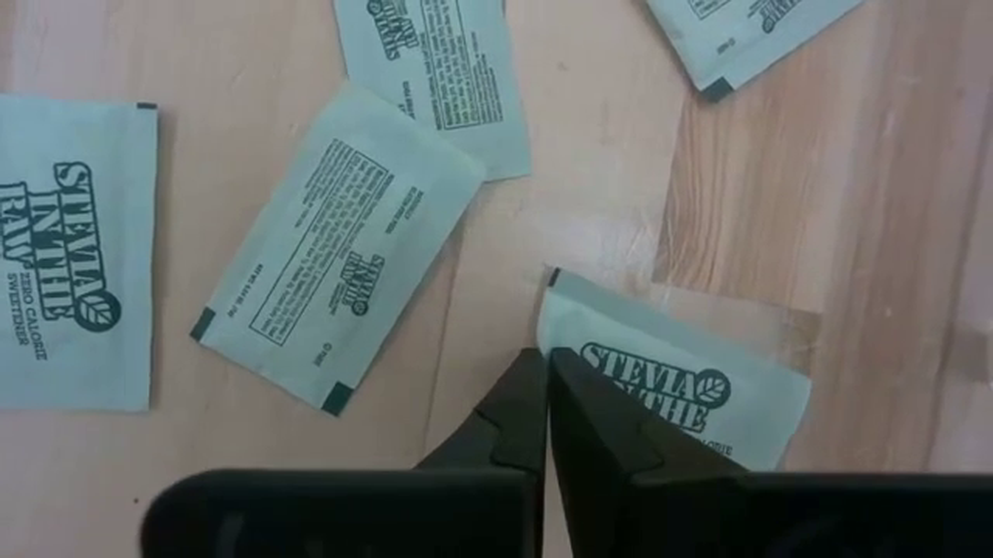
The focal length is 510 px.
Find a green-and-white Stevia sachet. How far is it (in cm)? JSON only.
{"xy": [78, 146], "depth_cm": 10.1}
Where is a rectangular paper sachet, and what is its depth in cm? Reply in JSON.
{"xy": [733, 36], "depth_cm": 11.4}
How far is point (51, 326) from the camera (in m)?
0.10
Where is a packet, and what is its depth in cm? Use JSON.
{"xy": [360, 216], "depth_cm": 10.8}
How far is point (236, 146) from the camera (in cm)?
10.5
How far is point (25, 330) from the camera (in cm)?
10.2
